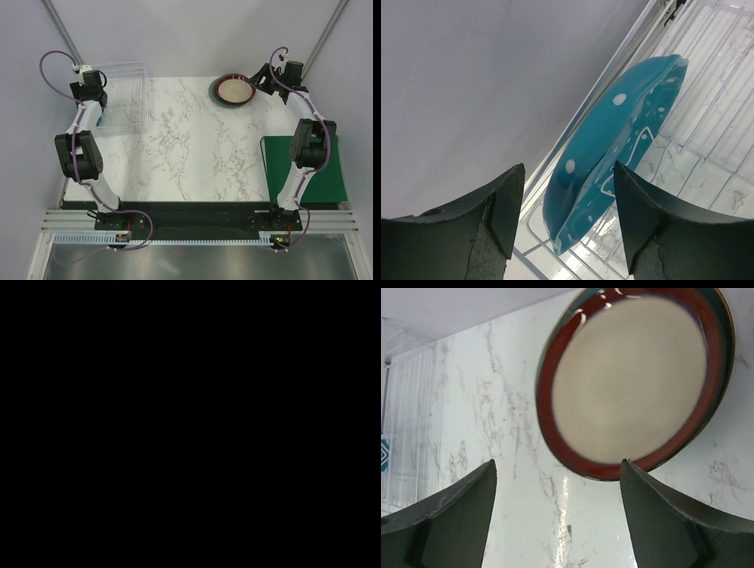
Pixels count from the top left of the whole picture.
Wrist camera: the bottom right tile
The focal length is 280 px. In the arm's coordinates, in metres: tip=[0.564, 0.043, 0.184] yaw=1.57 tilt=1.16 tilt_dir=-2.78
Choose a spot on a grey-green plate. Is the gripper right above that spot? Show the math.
Grey-green plate: pixel (721, 307)
Spot straight below the gripper: (664, 471)
Error right in the picture: about 0.070 m
Error up in the picture: about 0.128 m
Picture right, in the arm's axes = (cos(yaw), sin(yaw)) = (cos(1.57), sin(1.57)) = (0.001, 1.000)
Picture up, in the arm's axes = (-sin(yaw), cos(yaw)) = (-1.000, 0.001)
Move = error right * picture right + error up * picture up = 0.070 * (0.001, 1.000) + 0.128 * (-1.000, 0.001) = (-0.128, 0.070) m
New position = tip + move = (0.564, 0.043) + (-0.128, 0.070) = (0.436, 0.113) m
Distance to move = sqrt((-0.128)^2 + 0.070^2) = 0.146 m
Lined up (within 0.02 m)? 0.146 >= 0.02, so no
